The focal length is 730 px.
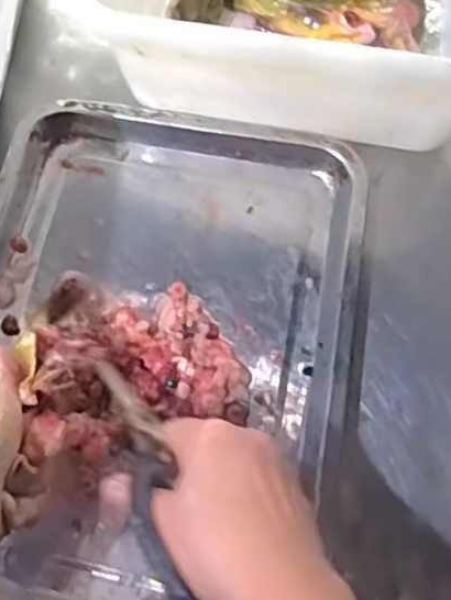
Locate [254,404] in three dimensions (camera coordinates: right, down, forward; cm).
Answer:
(1.8, 6.6, 48.1)

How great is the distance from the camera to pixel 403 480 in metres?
0.476

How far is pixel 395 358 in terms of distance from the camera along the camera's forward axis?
19.53 inches

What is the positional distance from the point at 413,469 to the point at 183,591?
0.191 m

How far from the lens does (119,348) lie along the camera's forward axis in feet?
1.607

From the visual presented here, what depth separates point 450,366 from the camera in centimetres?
49.4

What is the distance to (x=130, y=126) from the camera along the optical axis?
0.532 meters

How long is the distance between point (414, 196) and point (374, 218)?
0.034 m

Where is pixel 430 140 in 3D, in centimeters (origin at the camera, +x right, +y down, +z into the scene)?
(14.4, -11.4, 52.2)

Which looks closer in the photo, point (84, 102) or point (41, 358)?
point (41, 358)

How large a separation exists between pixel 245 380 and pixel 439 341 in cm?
13.0

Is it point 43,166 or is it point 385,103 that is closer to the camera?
point 385,103

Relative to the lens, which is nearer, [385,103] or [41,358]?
[41,358]

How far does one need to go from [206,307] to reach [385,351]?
12.1cm

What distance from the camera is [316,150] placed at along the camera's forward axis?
527mm

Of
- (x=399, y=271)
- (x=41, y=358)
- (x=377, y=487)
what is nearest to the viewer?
(x=41, y=358)

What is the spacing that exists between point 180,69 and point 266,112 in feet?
0.225

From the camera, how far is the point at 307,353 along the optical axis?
0.491m

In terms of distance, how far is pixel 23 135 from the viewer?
520mm

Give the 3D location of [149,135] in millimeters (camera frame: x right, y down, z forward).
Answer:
(-57, -123, 535)

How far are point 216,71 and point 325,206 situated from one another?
0.423 ft

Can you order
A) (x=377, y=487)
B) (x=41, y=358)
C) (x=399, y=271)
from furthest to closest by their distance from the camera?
(x=399, y=271) > (x=377, y=487) > (x=41, y=358)

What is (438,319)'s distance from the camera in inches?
19.78
